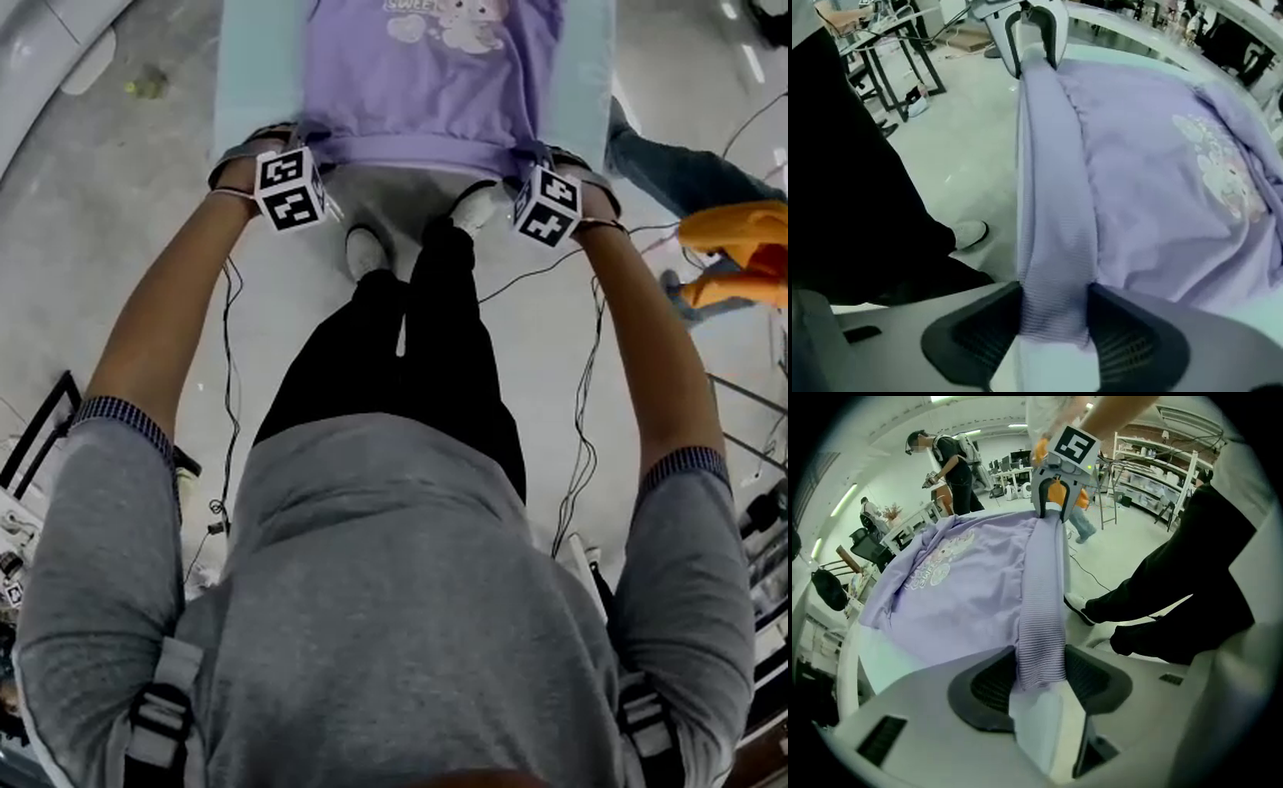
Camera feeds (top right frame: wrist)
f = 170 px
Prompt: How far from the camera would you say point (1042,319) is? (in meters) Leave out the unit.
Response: 0.082

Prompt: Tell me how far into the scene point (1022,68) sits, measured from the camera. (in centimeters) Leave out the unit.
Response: 20.0

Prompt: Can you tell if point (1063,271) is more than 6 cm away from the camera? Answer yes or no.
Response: yes

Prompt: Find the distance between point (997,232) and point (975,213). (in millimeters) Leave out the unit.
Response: 154

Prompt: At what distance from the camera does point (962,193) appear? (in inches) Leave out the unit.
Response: 33.6

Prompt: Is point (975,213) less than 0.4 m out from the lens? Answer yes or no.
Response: no

